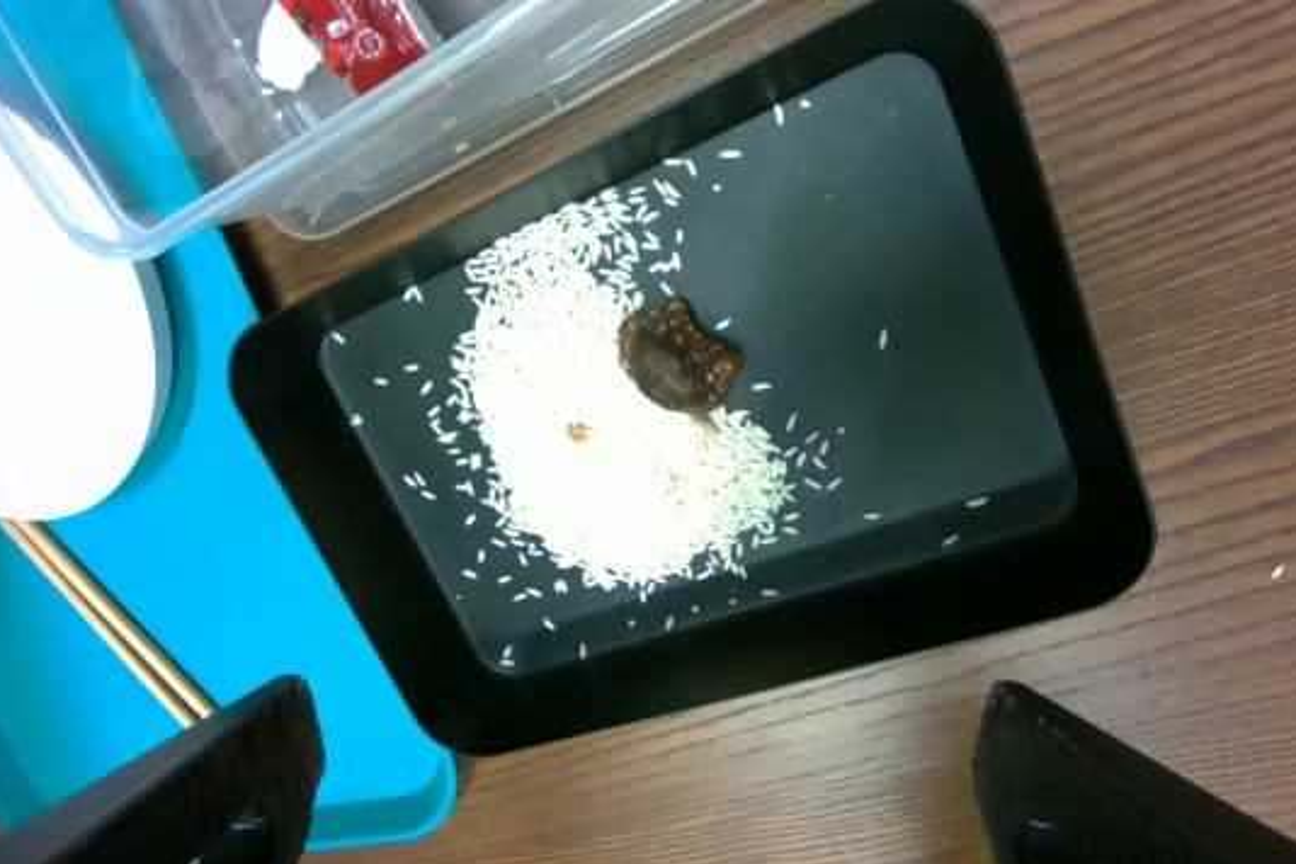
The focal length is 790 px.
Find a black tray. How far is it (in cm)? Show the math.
Location: (874, 226)
Opposite edges: (592, 149), (771, 686)
Span in the image = √((771 - 592)² + (686 - 149)²) = 566 px
Actual span ≈ 19.4 cm
Depth = focal length × actual span / span in the image = 790 × 19.4 / 566 = 27.1 cm
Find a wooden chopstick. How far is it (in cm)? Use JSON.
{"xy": [141, 654], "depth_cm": 38.3}
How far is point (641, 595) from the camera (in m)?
0.317
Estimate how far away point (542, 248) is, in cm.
28.0
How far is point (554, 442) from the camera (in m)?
0.303
